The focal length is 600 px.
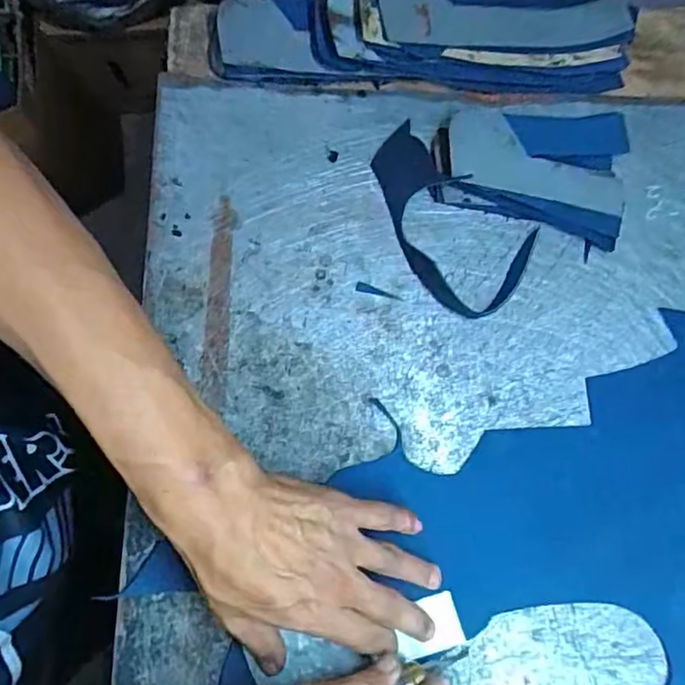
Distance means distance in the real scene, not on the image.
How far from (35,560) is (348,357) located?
0.918 ft

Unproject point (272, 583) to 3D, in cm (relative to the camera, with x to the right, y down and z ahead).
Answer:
(-3.6, 12.4, 31.1)

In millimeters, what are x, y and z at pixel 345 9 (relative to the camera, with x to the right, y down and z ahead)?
(3, -249, 445)

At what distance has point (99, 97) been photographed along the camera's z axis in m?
1.39

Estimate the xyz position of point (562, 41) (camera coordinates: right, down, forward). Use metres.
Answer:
(0.170, -0.232, 0.461)

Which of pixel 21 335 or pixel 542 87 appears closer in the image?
pixel 21 335

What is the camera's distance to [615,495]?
0.41 metres

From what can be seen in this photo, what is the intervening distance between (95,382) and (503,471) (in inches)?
10.78

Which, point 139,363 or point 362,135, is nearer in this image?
point 139,363

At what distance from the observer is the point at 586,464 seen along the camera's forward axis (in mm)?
419

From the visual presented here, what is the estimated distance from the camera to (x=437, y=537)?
0.40 metres

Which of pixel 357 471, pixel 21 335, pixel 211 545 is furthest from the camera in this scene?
pixel 357 471

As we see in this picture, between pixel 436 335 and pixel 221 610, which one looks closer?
pixel 221 610

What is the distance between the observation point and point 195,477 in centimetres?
29.2

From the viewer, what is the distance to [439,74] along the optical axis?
1.526 ft

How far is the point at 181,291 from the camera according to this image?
42.9 centimetres

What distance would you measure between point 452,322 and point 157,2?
112.3 centimetres

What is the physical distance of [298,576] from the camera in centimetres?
31.6

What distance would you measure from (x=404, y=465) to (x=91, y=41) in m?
1.27

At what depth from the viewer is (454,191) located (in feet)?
1.47

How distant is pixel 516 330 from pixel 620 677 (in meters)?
0.23

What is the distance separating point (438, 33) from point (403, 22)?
28 millimetres

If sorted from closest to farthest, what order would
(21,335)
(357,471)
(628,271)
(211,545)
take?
(21,335) < (211,545) < (357,471) < (628,271)
